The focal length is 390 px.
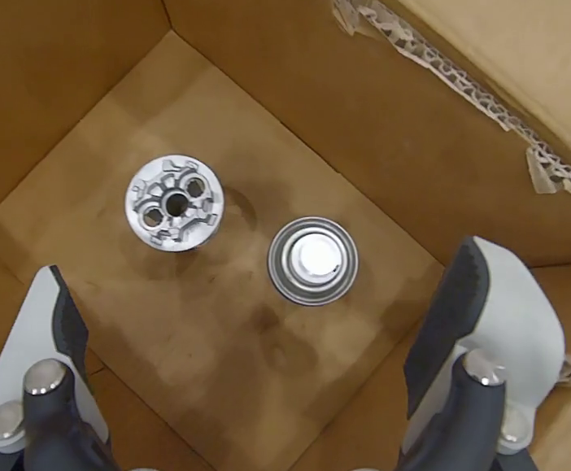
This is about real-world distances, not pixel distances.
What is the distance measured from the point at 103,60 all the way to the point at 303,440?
29.6 centimetres

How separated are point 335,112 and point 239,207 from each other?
0.338ft

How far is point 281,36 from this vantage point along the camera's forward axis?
0.649 feet

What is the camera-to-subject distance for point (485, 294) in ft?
0.27

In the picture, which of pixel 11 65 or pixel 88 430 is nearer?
pixel 88 430

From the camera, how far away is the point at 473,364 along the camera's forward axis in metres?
0.07

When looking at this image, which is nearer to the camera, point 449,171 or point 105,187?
point 449,171

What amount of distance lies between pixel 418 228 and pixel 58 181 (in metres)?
0.26

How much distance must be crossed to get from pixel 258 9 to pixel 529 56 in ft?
0.41

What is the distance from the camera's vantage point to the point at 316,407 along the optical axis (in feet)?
0.90

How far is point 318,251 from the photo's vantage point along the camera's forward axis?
0.18m

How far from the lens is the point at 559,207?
0.16 meters

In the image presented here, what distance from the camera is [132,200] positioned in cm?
22.8

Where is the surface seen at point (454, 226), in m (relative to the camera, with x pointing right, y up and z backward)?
(0.100, 0.003, -0.231)

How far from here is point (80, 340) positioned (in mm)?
103

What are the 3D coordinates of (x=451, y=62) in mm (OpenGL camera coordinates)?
(62, 63, -143)

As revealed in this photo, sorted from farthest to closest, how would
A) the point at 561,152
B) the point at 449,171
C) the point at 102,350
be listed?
the point at 102,350 > the point at 449,171 > the point at 561,152
